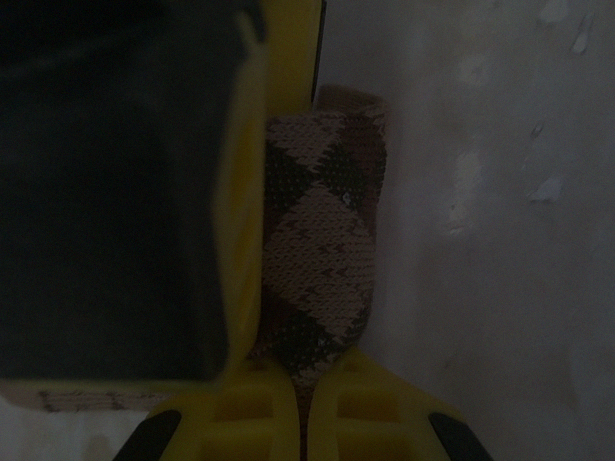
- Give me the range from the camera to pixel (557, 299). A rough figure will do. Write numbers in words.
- Ninety-one millimetres.
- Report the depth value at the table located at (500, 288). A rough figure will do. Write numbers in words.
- Ninety-six millimetres.
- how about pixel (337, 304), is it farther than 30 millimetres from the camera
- Yes.
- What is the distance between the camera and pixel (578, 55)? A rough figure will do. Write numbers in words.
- Ninety-five millimetres.
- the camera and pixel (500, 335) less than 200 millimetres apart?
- Yes.
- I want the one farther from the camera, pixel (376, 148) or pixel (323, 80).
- Pixel (323, 80).
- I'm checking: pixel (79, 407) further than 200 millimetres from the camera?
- No.
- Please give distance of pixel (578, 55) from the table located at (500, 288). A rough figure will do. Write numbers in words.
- Sixty-two millimetres.
